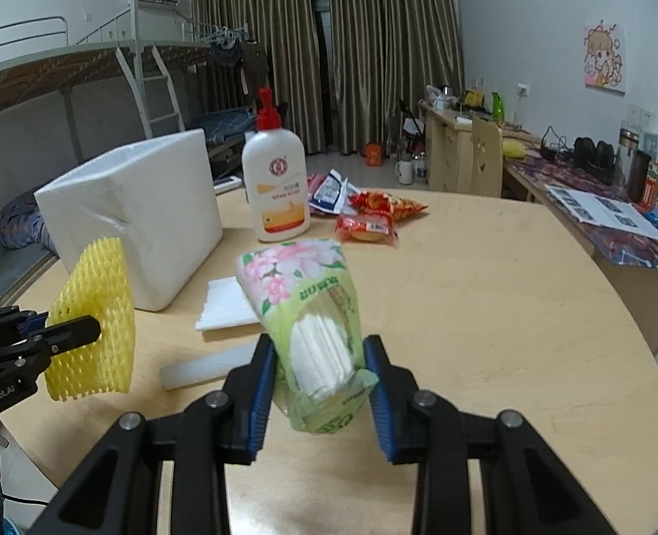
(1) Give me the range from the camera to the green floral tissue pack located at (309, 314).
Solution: 10 centimetres.
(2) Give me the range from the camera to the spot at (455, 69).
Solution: 258 centimetres.
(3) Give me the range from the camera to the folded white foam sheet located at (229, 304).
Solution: 28 centimetres.
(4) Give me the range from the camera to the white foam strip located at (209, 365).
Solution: 22 centimetres.
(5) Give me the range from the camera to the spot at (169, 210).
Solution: 28 centimetres.
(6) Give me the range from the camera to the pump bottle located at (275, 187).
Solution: 34 centimetres.
